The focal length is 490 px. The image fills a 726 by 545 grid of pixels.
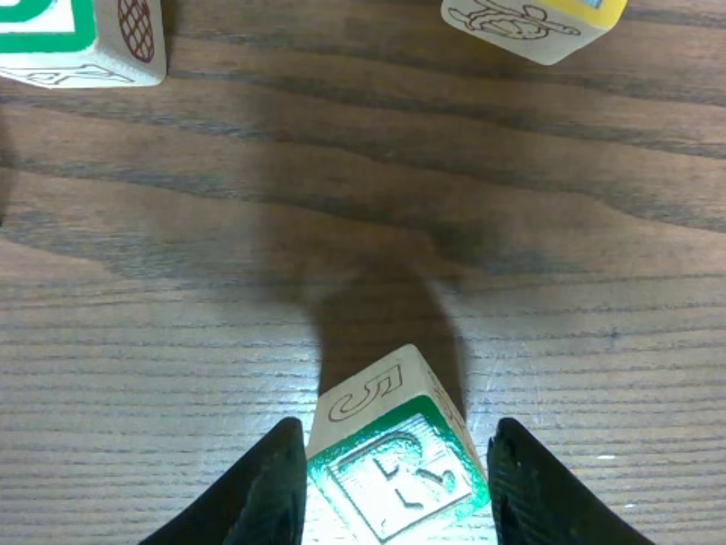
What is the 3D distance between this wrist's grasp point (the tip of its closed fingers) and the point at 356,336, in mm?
36

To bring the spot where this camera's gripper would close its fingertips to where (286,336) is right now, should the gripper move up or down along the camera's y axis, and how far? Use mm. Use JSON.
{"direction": "up", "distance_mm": 18}

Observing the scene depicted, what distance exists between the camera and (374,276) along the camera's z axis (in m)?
0.123

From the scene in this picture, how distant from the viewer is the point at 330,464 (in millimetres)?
100

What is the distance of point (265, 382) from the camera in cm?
12.8

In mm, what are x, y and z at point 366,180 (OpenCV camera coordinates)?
(1, -22, 118)

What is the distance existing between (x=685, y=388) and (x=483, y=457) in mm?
59

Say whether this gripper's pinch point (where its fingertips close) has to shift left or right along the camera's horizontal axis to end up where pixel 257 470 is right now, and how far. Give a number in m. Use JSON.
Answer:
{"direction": "left", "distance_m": 0.020}

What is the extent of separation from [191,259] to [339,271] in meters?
0.036

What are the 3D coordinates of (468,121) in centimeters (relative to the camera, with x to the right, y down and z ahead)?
(2.5, -3.6, 11.5)

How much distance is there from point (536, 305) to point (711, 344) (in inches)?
1.99

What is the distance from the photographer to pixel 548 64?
11.1 centimetres

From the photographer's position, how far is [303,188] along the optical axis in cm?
11.9

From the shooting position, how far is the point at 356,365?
0.127 metres

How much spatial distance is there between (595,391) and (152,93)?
13.3cm

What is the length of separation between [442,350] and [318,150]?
0.192 feet

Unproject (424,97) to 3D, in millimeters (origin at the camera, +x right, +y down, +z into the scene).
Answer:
(14, -41, 114)

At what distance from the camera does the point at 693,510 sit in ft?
0.443

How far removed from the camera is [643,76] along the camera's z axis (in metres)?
0.113

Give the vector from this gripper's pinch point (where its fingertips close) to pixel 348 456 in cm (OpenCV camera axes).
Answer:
(-0.8, 0.3, 0.5)

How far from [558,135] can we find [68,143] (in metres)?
0.115

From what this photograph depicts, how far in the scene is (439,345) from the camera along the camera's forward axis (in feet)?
0.413
